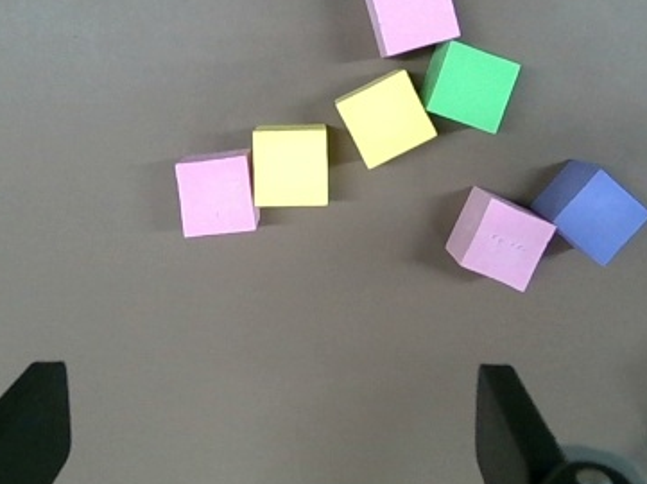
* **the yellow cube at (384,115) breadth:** 6 cm
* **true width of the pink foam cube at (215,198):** 6 cm
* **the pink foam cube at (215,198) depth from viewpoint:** 57 cm
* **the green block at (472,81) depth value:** 56 cm
